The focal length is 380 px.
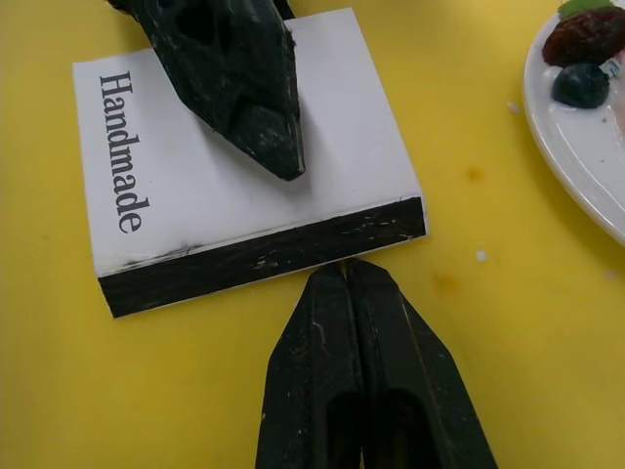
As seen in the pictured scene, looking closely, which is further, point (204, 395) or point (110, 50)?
point (110, 50)

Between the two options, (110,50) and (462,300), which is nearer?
(462,300)

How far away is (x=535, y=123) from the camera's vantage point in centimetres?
10.5

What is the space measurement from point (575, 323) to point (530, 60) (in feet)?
0.25

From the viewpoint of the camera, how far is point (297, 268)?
3.78 inches

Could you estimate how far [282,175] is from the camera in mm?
94

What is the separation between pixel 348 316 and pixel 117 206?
0.07 metres

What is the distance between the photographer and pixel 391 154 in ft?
0.35

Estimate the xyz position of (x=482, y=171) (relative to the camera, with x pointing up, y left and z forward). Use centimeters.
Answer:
(1.7, -4.9, 10.9)

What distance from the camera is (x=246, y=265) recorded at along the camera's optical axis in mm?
95

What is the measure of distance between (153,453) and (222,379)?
20 millimetres

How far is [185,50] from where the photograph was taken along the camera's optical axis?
0.09m

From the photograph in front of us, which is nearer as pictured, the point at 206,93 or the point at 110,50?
the point at 206,93

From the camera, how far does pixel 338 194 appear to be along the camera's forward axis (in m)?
0.10

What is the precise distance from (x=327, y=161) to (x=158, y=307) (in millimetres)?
57

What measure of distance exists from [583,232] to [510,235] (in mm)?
21

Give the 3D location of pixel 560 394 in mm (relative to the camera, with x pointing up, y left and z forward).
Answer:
(-38, -58, 88)

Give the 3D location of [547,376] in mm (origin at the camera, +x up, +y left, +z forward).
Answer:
(-34, -56, 90)

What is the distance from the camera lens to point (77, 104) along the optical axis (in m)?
0.11

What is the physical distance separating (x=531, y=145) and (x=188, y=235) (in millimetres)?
102

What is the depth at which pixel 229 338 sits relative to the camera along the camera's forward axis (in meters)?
0.09
